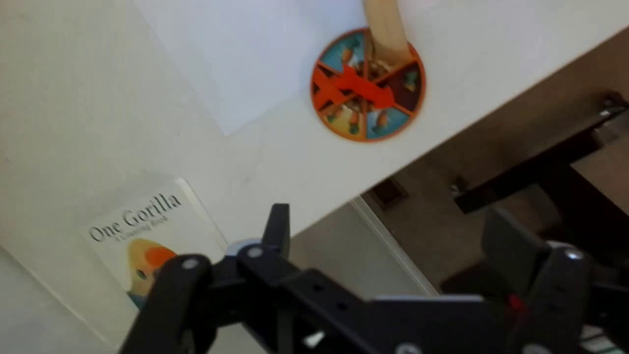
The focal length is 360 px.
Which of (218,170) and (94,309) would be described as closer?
(218,170)

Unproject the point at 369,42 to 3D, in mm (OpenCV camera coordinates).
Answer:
(42, -109, 288)

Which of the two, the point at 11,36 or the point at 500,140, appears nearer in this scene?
the point at 11,36

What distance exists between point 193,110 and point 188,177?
7.3 cm

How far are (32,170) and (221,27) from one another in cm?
29.8

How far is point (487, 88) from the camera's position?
0.289 metres

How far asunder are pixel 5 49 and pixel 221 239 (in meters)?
0.291

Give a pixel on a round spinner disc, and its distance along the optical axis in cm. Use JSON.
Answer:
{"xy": [388, 123], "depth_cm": 31.4}

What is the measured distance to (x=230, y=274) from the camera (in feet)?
0.368

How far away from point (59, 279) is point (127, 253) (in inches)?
5.45

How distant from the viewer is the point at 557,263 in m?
0.107

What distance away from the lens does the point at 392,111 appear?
0.309m

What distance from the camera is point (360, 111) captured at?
314 mm

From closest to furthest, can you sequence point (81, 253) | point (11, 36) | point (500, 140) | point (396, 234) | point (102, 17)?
point (102, 17) → point (11, 36) → point (81, 253) → point (500, 140) → point (396, 234)

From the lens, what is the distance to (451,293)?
61.16 inches

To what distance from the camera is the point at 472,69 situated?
0.286 m

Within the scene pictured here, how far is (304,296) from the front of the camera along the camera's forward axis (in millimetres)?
87

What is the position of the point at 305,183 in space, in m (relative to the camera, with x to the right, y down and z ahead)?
(-0.012, 0.005, 0.356)
